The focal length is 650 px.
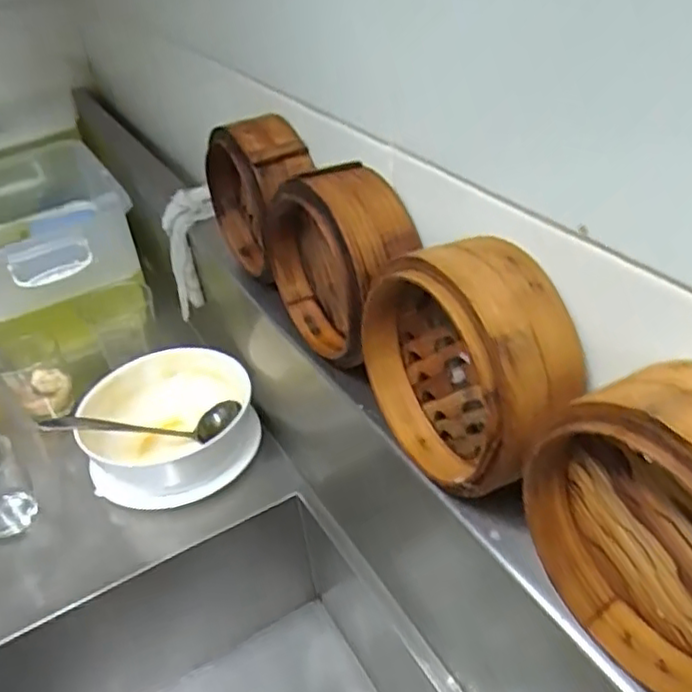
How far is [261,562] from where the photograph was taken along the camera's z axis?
2.395 feet

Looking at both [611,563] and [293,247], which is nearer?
[611,563]

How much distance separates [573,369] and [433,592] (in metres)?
0.541

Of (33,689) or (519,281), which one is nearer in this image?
(519,281)

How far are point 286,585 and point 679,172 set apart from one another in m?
0.888

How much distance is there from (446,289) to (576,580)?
0.539 ft

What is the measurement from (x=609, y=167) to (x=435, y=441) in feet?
2.675

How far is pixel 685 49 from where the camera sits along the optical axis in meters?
0.925

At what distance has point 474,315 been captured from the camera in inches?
12.85

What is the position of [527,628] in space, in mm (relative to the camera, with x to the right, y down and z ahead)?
(216, 335, 771)

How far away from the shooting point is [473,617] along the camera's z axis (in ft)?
2.618

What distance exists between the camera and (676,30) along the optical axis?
89.5 cm

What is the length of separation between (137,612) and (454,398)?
446 millimetres

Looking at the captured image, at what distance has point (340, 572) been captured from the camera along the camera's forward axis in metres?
0.823

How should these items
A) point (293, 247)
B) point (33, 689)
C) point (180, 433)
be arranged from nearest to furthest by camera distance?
point (293, 247) → point (33, 689) → point (180, 433)

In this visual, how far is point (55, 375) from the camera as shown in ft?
2.890

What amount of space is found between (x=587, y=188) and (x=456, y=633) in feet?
2.437

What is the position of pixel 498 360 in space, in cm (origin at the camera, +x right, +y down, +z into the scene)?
(7.6, 0.7, 32.3)

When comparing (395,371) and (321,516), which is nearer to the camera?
(395,371)

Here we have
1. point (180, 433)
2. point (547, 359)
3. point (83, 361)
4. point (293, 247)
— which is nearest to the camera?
point (547, 359)

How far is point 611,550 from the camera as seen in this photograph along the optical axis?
1.095 feet

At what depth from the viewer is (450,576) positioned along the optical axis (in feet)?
2.611

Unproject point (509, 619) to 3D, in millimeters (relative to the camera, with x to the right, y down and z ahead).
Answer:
(196, 328, 779)
